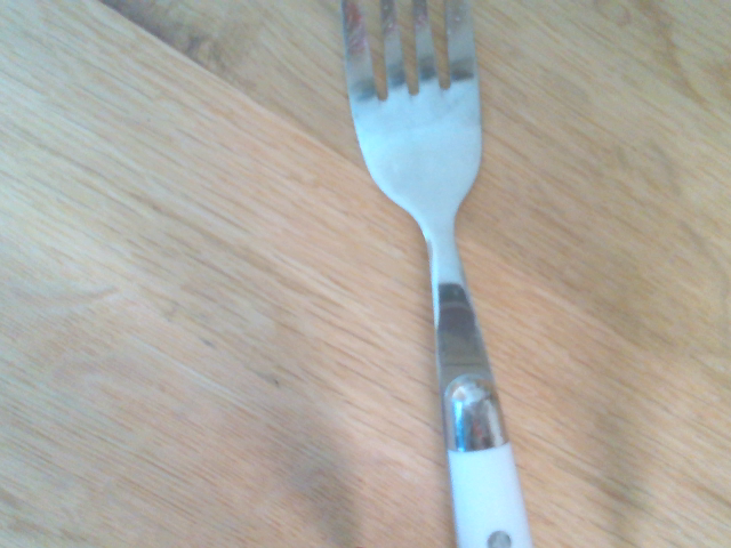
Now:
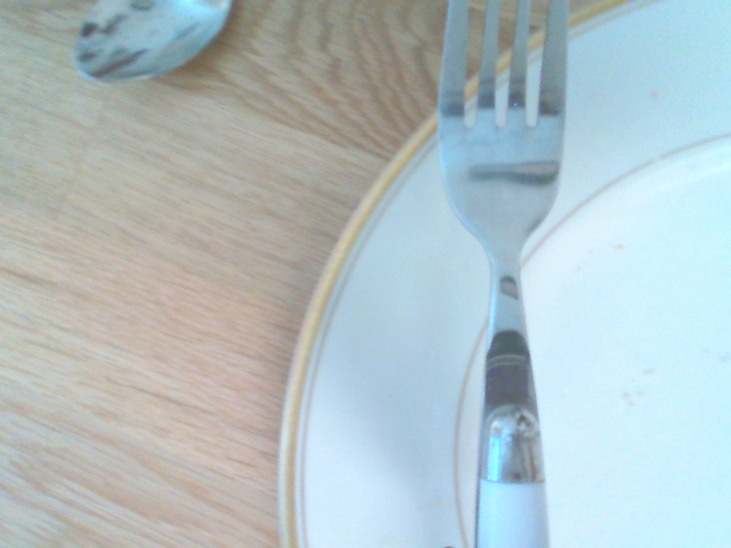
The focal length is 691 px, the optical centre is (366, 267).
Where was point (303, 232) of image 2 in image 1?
out of view
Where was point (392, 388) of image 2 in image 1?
out of view
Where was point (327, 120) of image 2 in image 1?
out of view
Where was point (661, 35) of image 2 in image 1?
out of view
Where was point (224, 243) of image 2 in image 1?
out of view
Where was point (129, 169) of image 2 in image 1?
out of view
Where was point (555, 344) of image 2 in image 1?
out of view
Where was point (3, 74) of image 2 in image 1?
out of view
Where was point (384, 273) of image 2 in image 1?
out of view
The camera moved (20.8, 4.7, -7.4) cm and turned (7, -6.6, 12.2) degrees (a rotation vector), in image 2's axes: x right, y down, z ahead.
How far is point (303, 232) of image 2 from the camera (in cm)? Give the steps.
Same point in image 1: out of view, so can't triangulate
Depth ~ 19.9 cm
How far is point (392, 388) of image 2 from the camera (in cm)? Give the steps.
Same point in image 1: out of view, so can't triangulate
Depth ~ 17.2 cm
